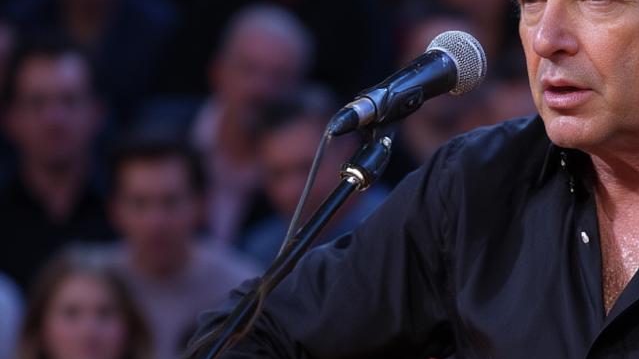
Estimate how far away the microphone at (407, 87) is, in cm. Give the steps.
Opposite edges: (332, 137), (470, 34)
Physical span across the view ≈ 29.5 cm
Apparent span = √((470 − 332)² + (137 − 34)²) = 172 px
Focal length ≈ 3550 px
Depth = focal length × physical span / apparent span = 3550 × 29.5 / 172 = 608.9 cm
